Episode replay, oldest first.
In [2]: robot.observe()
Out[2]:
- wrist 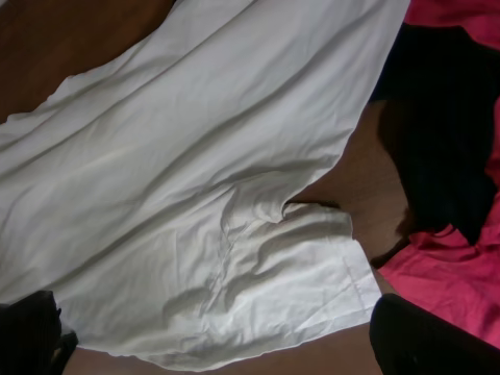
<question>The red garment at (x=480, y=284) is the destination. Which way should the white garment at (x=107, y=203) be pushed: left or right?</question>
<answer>right</answer>
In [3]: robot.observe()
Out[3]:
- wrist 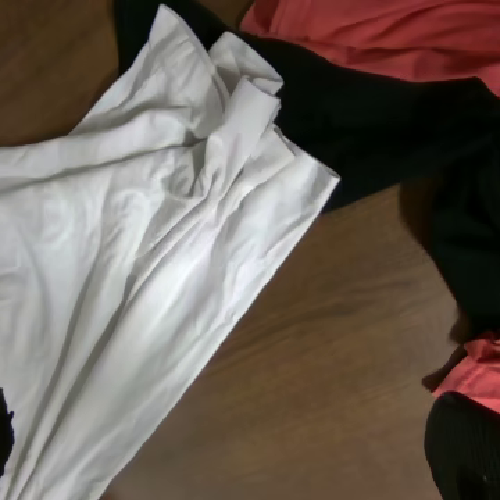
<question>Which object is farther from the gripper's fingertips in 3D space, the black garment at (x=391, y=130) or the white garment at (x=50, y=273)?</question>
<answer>white garment</answer>
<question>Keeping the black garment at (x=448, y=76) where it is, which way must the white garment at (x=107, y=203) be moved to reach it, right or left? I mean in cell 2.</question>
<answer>right</answer>
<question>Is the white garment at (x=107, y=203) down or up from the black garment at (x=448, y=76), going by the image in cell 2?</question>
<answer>down</answer>
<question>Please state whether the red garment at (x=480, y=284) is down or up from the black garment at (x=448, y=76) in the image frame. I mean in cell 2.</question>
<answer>down</answer>
